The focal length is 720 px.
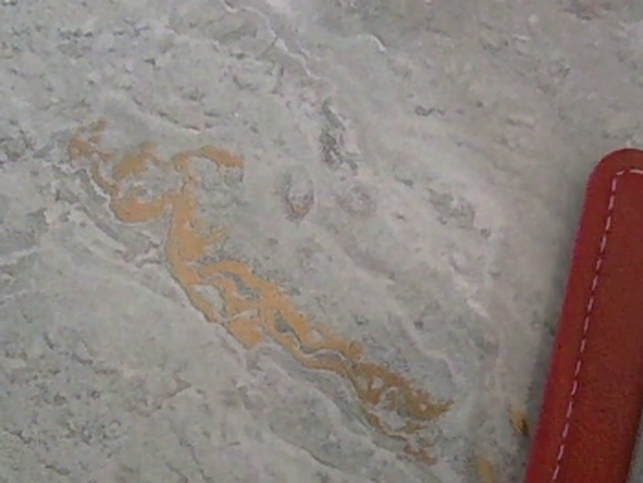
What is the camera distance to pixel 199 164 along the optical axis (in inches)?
4.52

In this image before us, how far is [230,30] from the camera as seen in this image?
0.390ft

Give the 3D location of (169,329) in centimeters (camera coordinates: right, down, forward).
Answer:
(-2.3, 1.4, 11.0)

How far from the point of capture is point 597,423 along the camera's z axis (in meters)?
0.10

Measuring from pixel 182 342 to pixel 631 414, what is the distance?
0.07m

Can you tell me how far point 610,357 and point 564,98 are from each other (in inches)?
1.58

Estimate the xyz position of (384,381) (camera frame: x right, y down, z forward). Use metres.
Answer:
(0.009, 0.021, 0.105)

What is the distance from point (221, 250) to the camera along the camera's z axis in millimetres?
112

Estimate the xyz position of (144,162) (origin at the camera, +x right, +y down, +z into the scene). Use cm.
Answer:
(-2.8, -1.2, 11.5)

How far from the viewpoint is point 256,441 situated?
105 mm

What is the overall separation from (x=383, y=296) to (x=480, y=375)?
19mm

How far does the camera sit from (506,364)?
104mm

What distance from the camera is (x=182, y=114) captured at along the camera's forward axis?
0.12 metres

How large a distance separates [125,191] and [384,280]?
4.3cm

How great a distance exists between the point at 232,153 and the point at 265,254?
0.055 ft

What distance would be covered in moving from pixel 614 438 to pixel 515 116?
0.165ft

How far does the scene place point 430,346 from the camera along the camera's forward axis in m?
0.11

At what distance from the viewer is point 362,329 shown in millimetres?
107
